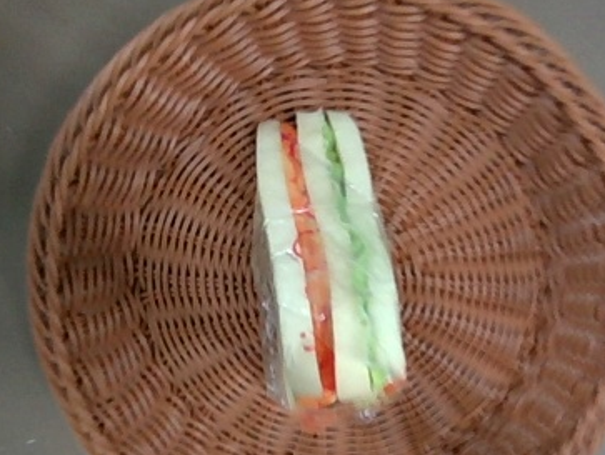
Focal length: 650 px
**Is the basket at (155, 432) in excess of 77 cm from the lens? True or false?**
false

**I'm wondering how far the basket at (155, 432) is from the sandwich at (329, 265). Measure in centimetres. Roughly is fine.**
About 15 cm apart.

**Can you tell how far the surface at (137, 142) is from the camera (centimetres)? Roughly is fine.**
That's 33 cm.

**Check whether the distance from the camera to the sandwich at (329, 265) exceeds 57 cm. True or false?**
false

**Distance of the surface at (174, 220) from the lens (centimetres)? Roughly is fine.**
35 cm, roughly.

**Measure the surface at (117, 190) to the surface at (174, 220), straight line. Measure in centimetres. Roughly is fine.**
Around 3 cm, point to point.

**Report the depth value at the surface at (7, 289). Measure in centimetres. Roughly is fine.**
36 cm or so.

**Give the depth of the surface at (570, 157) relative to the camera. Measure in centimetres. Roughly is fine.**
That's 30 cm.

